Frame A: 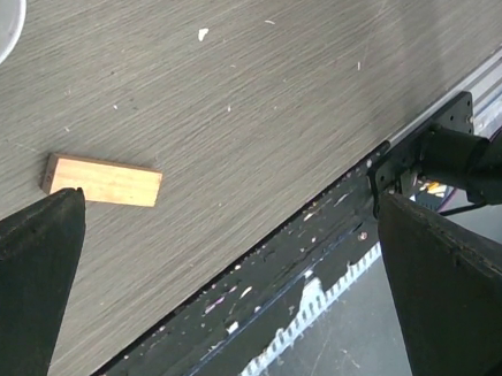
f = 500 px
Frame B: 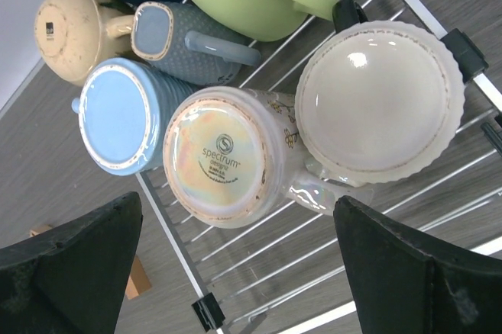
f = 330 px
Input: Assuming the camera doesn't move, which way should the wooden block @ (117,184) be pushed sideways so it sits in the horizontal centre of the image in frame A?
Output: right
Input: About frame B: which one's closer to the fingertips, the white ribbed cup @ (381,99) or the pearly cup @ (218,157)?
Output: pearly cup
